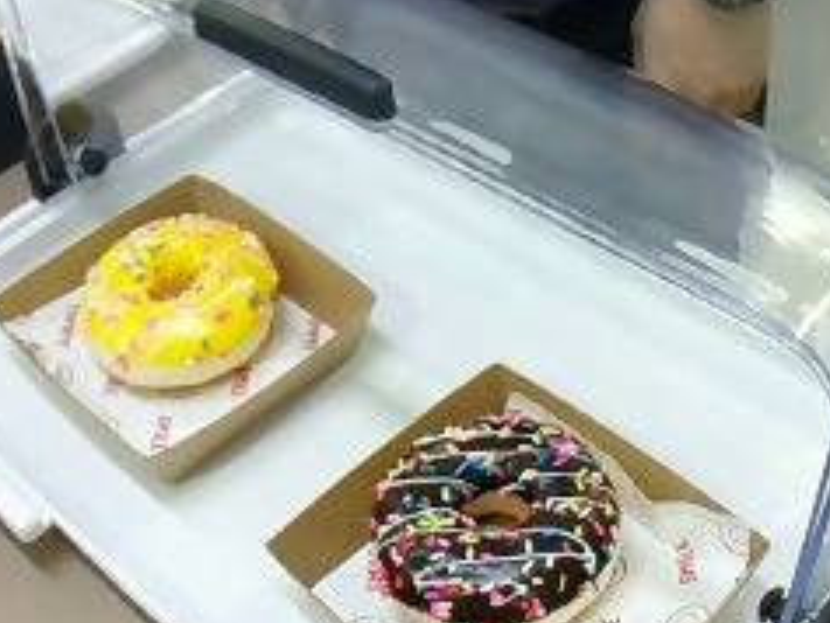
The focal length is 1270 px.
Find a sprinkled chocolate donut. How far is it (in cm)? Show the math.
Pixel: (499, 512)
Edge pixels: (377, 558), (615, 499)
Apparent span = sqrt((615 - 377)^2 + (558 - 499)^2) = 245 px
Physical span: about 9.1 cm
Distance = focal length * physical span / apparent span = 1270 * 9.1 / 245 = 47.2 cm
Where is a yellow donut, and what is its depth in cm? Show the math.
Pixel: (180, 302)
Edge pixels: (85, 301), (274, 301)
Apparent span = 274 - 85 = 189 px
Physical span: about 8.8 cm
Distance = focal length * physical span / apparent span = 1270 * 8.8 / 189 = 59.1 cm
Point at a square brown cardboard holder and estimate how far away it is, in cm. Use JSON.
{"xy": [320, 285], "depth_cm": 58.2}
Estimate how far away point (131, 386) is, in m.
0.563
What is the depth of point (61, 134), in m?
0.626
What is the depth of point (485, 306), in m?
0.589
